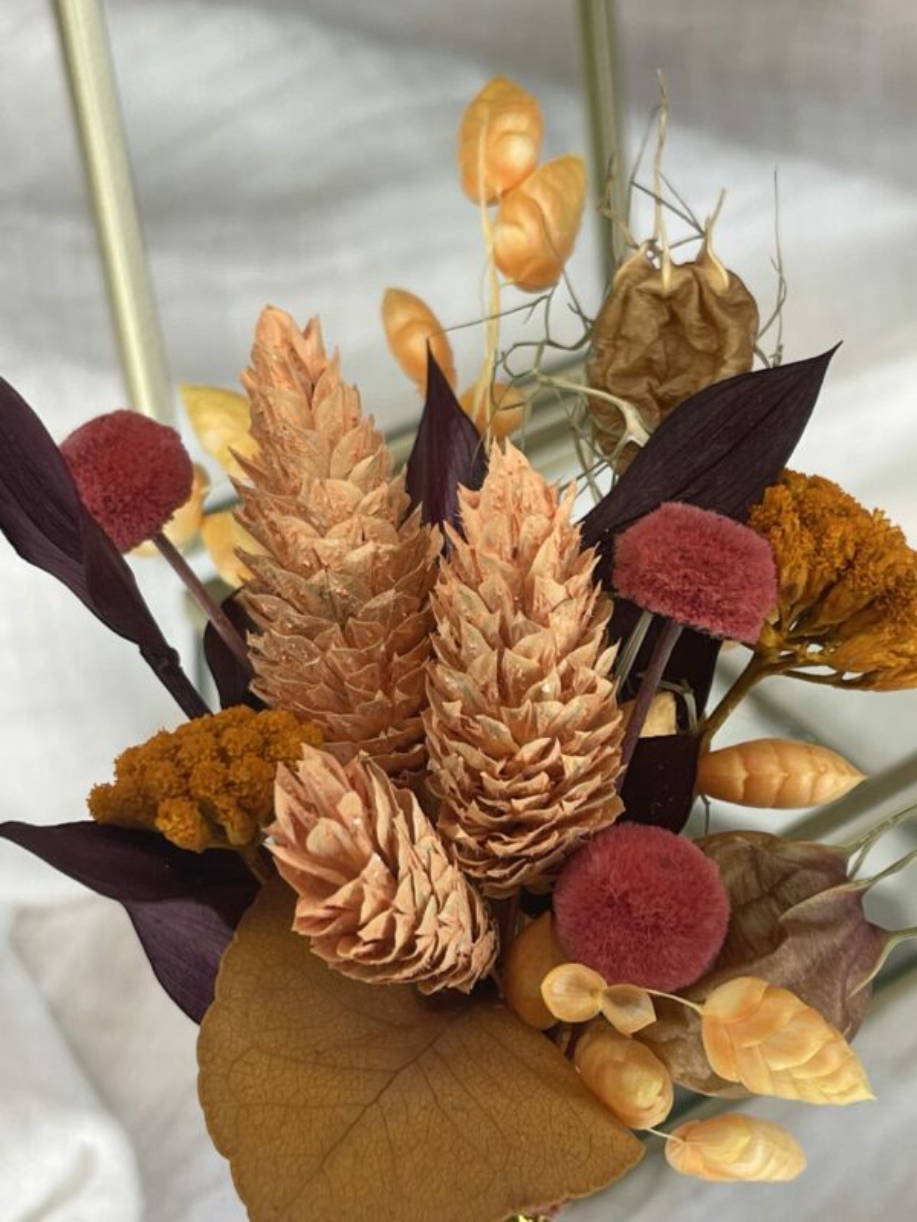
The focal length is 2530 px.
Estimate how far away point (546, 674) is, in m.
0.205
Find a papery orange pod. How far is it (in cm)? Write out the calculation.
Location: (778, 1045)
Edge pixels: (703, 1004), (871, 1097)
Span in the image = √((871 - 703)² + (1097 - 1004)²) = 192 px
Physical span ≈ 1.6 cm
Depth = focal length × physical span / span in the image = 2530 × 1.6 / 192 = 21.1 cm
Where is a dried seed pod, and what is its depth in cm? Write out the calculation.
Location: (777, 944)
Edge pixels: (679, 1082), (844, 853)
Span in the image = √((844 - 679)² + (1082 - 853)²) = 282 px
Physical span ≈ 2.5 cm
Depth = focal length × physical span / span in the image = 2530 × 2.5 / 282 = 22.4 cm
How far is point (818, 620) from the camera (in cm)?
22.4
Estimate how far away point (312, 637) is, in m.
0.218
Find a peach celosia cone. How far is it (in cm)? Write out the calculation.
Location: (335, 556)
Edge pixels: (285, 313), (390, 772)
Span in the image = √((390 - 285)² + (772 - 313)²) = 471 px
Physical span ≈ 4.0 cm
Depth = focal length × physical span / span in the image = 2530 × 4.0 / 471 = 21.5 cm
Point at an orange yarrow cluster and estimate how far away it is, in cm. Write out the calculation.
Location: (205, 779)
Edge pixels: (92, 816), (318, 737)
Span in the image = √((318 - 92)² + (816 - 737)²) = 239 px
Physical span ≈ 2.0 cm
Depth = focal length × physical span / span in the image = 2530 × 2.0 / 239 = 21.2 cm
